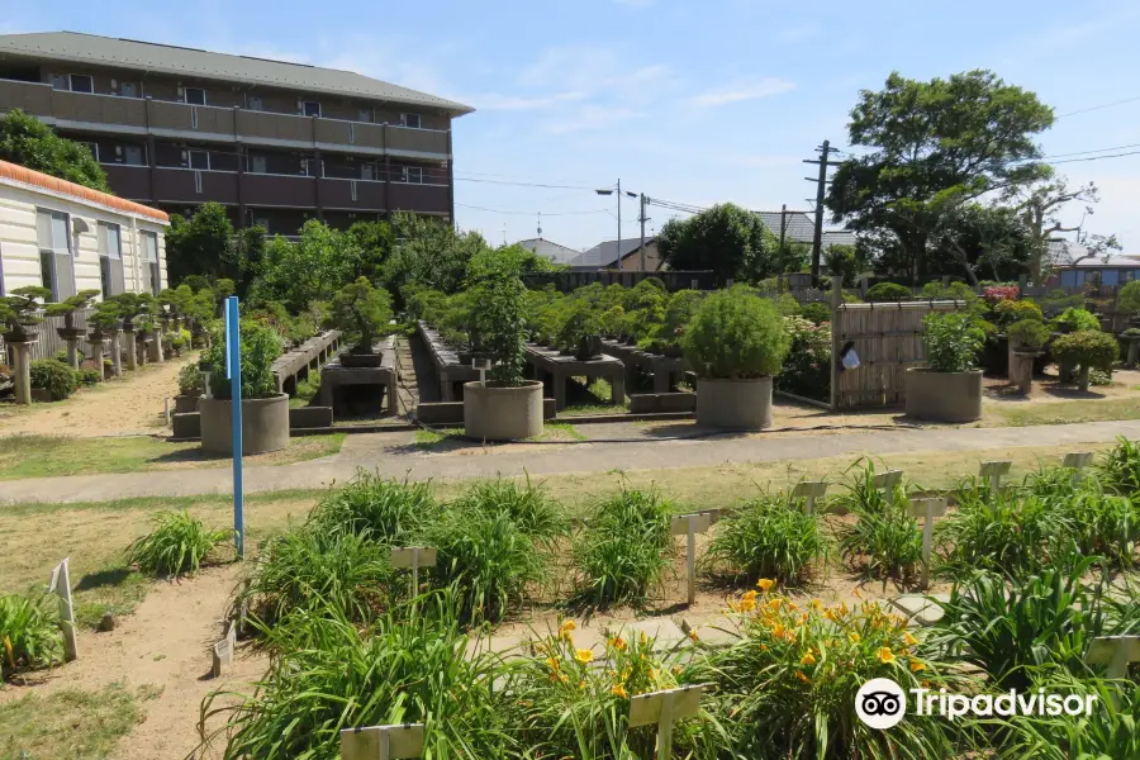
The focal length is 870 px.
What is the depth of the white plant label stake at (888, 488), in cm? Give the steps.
Endpoints: (888, 471), (888, 502)
Actual size ≈ 23.1 cm
Size in the image = 502 - 471 = 31 px
Depth = focal length · actual size / size in the image = 870 · 23.1 / 31 = 648.3 cm
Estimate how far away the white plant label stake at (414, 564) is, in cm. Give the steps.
Endpoints: (415, 546), (415, 596)
Actual size ≈ 27.4 cm
Size in the image = 596 - 546 = 50 px
Depth = focal length · actual size / size in the image = 870 · 27.4 / 50 = 476.8 cm
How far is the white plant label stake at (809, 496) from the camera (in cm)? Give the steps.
Endpoints: (792, 494), (825, 494)
Actual size ≈ 22.4 cm
Size in the image = 825 - 792 = 33 px
Depth = focal length · actual size / size in the image = 870 · 22.4 / 33 = 590.5 cm
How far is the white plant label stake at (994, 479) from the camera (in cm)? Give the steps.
Endpoints: (978, 473), (1008, 473)
Actual size ≈ 22.4 cm
Size in the image = 1008 - 978 = 30 px
Depth = focal length · actual size / size in the image = 870 · 22.4 / 30 = 649.6 cm
